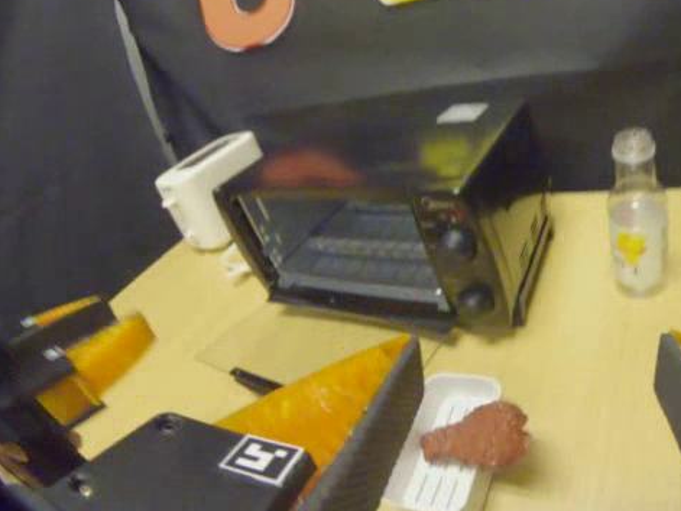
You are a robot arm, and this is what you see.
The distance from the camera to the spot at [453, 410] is 38 cm.
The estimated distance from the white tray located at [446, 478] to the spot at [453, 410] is 8 cm.
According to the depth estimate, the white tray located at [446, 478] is 33 cm from the camera.
